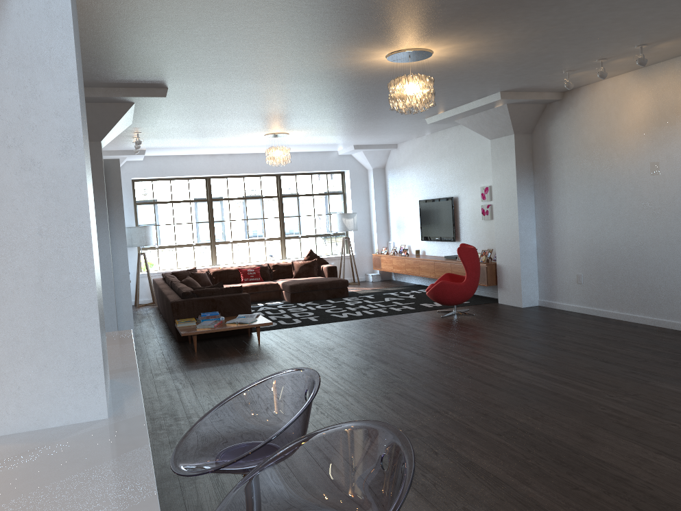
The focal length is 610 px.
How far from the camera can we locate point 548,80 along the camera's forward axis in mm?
7358

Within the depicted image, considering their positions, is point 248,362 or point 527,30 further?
point 248,362

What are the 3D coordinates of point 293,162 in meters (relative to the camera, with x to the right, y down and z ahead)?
(-1.03, -2.05, 13.37)

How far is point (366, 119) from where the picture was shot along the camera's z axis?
946cm

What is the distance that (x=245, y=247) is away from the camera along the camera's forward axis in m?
13.4

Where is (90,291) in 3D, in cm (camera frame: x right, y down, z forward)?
(-86, 12, 210)

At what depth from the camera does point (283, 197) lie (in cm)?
1366

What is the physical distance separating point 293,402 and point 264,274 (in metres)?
10.2

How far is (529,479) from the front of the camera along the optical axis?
337cm

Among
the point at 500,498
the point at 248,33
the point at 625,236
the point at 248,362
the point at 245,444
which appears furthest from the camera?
the point at 625,236

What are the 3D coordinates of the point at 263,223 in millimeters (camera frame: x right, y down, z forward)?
(-1725, -702, 13528)

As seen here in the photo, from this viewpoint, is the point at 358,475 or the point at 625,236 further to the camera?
the point at 625,236

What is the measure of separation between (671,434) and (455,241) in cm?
744

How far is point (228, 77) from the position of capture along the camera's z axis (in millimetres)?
6138

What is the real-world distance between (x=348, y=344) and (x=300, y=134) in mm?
4771

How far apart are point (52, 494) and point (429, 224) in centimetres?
1071

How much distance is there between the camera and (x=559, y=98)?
822 cm

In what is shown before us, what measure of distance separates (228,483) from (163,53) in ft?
11.6

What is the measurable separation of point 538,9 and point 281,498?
14.1ft

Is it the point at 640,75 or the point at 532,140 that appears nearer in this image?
the point at 640,75

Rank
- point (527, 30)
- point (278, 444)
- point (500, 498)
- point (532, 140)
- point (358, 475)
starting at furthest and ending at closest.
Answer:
point (532, 140)
point (527, 30)
point (500, 498)
point (278, 444)
point (358, 475)

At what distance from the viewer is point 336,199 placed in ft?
46.3

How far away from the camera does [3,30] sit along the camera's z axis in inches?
78.0
